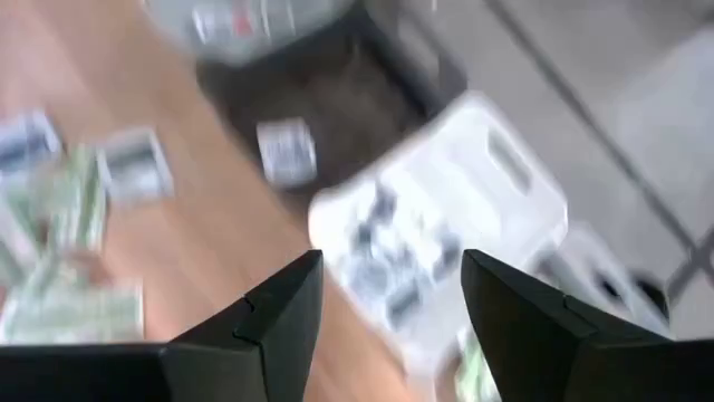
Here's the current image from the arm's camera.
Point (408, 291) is 16 millimetres above the tabletop.
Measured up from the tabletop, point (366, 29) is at 31 millimetres.
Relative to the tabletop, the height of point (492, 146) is 57 millimetres.
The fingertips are 219 millimetres off the tabletop.
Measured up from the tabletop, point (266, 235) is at 0 millimetres.
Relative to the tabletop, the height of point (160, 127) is 0 millimetres.
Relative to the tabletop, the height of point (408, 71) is 33 millimetres.
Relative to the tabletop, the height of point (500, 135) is 71 millimetres.
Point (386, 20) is 54 millimetres above the tabletop.
